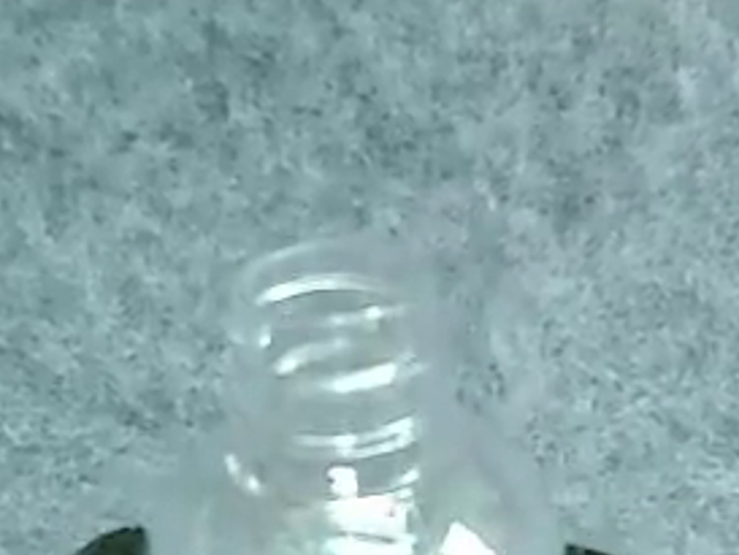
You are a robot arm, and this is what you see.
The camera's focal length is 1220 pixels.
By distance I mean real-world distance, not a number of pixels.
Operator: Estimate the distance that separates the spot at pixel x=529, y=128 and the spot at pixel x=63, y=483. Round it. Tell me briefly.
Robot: About 4 inches apart.
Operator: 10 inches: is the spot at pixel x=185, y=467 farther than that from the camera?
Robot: no
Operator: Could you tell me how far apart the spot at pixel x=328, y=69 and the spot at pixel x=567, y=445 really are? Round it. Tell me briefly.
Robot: 3 inches
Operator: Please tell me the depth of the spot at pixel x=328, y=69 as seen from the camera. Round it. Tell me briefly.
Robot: The camera is 8 inches from the spot at pixel x=328, y=69.
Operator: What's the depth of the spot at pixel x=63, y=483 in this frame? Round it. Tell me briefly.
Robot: That's 7 inches.
